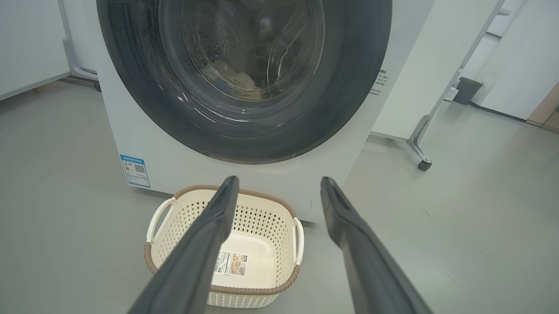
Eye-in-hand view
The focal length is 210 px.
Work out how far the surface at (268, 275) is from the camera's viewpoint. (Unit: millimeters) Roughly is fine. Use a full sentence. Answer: Looking through the camera, the surface at (268, 275) is about 485 mm away.
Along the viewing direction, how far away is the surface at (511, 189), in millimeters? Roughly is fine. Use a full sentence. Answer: The surface at (511, 189) has a depth from the camera of 1066 mm.
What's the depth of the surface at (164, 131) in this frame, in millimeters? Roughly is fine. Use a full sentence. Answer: From the viewpoint of this photo, the surface at (164, 131) is 464 mm away.
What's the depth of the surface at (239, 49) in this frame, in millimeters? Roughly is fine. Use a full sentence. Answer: The estimated depth of the surface at (239, 49) from the camera is 396 mm.
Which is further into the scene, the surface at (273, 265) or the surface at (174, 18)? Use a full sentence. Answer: Of the surface at (273, 265) and the surface at (174, 18), the one farther from the camera is the surface at (273, 265).
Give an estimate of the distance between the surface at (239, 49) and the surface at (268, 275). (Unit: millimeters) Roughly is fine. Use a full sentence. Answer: The segment joining the surface at (239, 49) and the surface at (268, 275) has a length of 491 mm.
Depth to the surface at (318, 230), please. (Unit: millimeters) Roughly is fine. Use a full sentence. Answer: The distance between the lens and the surface at (318, 230) is 626 mm.
